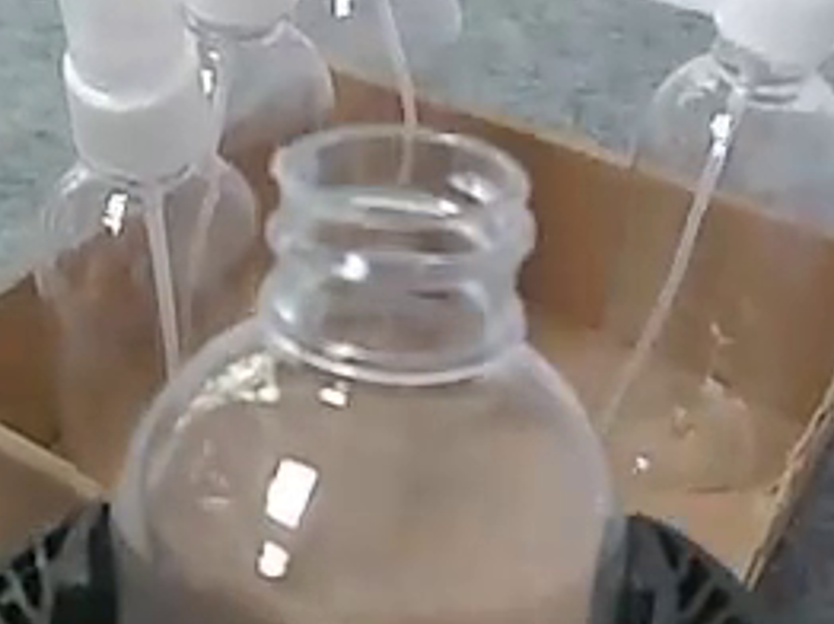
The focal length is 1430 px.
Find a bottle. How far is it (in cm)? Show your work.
Pixel: (364, 517)
Endpoints: (118, 574), (605, 581)
Size in the image = √((605 − 118)² + (581 − 574)²) = 487 px
True size ≈ 4.1 cm
Distance = focal length × true size / size in the image = 1430 × 4.1 / 487 = 12.0 cm
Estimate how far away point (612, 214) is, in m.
0.347
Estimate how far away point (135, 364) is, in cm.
27.5
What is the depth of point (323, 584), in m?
0.112
